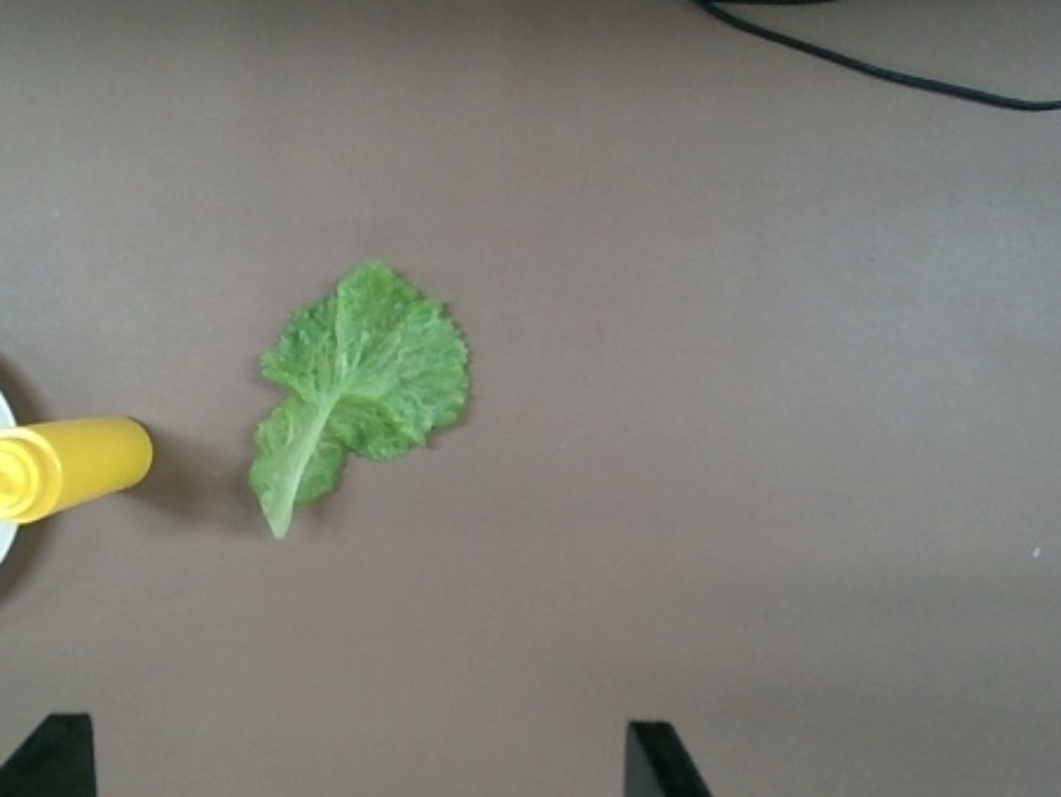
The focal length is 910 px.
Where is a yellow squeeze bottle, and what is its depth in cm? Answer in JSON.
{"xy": [33, 472], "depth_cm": 43.5}
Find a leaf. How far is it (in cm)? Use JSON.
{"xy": [366, 362], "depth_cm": 55.7}
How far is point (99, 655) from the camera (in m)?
0.585
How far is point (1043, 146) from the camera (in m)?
0.551
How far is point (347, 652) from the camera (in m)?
0.578
